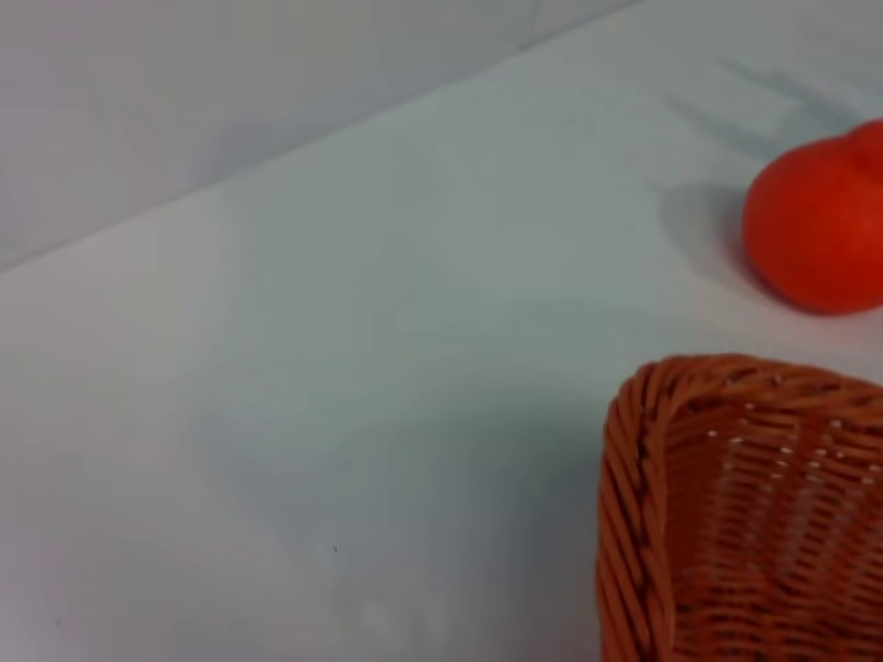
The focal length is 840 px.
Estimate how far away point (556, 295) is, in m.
0.39
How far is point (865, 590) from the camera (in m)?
0.30
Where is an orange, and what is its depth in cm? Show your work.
Position in the image: (821, 222)
Endpoints: (812, 144), (812, 312)
Apparent span = 312 − 144 = 168 px
True span ≈ 7.6 cm
Depth = focal length × true span / apparent span = 840 × 7.6 / 168 = 38.0 cm
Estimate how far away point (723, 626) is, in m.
0.29
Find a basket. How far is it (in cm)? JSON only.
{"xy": [745, 512], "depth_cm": 29.6}
